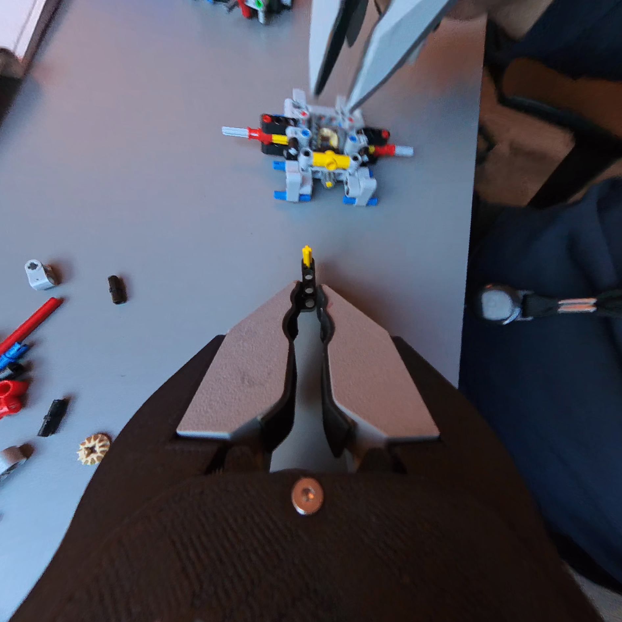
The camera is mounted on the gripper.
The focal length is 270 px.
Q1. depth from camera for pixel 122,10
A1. around 21.5 cm

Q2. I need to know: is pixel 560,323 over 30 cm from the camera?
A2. nope

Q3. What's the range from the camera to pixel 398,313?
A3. around 17.1 cm

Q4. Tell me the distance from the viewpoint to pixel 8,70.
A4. around 17.7 cm

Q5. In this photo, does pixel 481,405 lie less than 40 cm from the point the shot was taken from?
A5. yep

